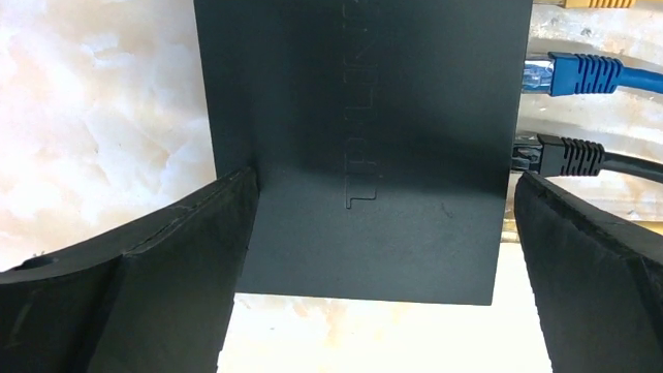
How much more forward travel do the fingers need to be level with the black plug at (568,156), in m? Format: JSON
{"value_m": 0.009}
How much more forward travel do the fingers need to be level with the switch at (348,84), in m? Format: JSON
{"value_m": 0.017}
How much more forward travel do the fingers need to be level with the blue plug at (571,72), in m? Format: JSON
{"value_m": 0.023}
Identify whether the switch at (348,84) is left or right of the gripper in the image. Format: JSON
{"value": "left"}
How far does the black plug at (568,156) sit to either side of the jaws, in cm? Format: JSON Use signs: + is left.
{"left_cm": -6.4}
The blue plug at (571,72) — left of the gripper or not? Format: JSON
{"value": false}
